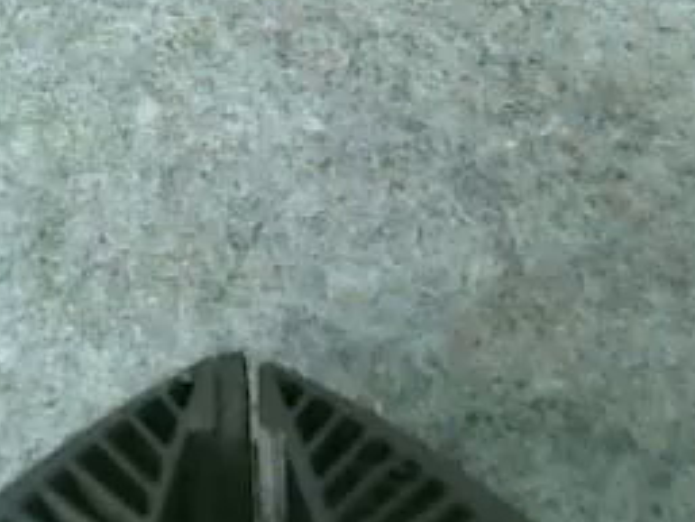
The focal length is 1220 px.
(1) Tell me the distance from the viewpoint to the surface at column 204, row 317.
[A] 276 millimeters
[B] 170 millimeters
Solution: [B] 170 millimeters
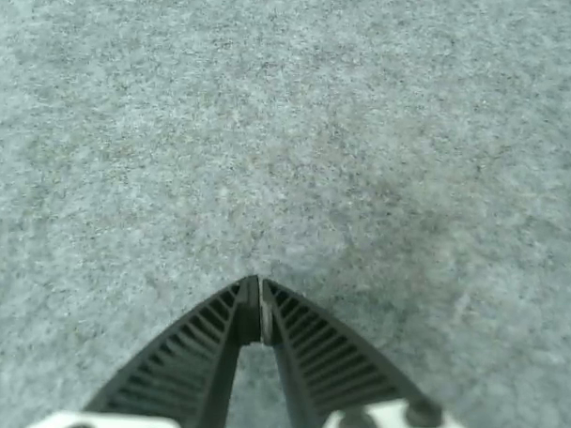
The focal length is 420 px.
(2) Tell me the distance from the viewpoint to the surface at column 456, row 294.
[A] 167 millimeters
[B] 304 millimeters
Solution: [A] 167 millimeters
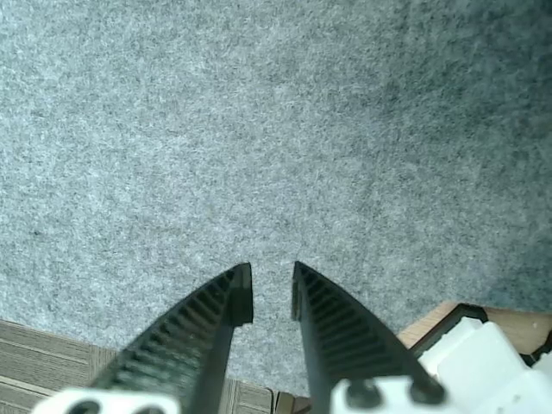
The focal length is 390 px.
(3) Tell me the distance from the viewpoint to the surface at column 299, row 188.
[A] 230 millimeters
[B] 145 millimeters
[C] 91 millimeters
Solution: [A] 230 millimeters
